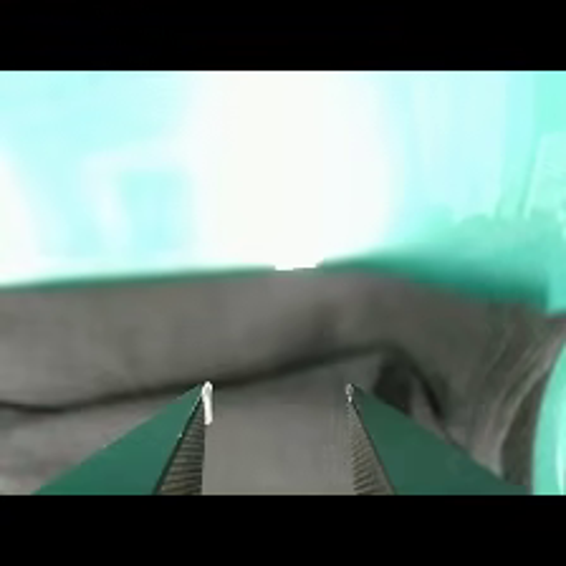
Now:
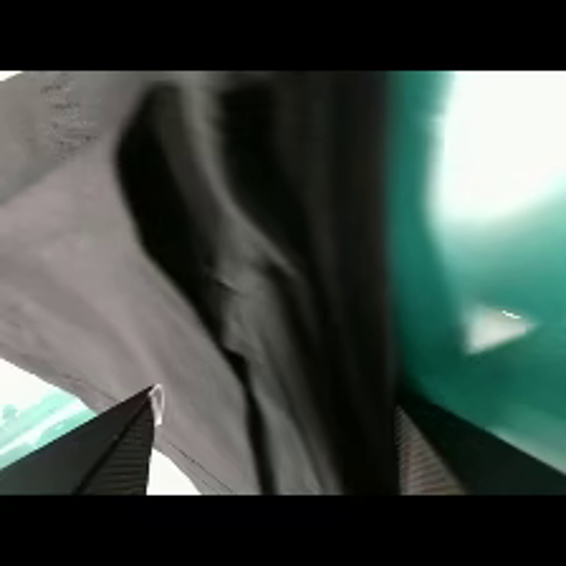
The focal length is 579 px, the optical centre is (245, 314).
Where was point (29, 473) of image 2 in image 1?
on the gripper
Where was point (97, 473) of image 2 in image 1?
on the gripper
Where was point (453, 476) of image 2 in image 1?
on the gripper
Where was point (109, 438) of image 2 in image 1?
on the gripper
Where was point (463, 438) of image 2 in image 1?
on the gripper
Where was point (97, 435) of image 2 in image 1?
on the gripper
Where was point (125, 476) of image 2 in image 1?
on the gripper
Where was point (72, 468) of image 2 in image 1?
on the gripper
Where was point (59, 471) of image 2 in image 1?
on the gripper
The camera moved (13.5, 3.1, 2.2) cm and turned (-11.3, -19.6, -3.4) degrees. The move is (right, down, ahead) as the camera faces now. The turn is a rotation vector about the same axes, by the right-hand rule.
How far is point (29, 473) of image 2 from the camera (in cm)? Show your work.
Match in image 1: it moves with the camera, so can't triangulate
Depth ≈ 11.2 cm
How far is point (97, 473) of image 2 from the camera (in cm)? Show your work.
Match in image 1: it moves with the camera, so can't triangulate
Depth ≈ 12.0 cm
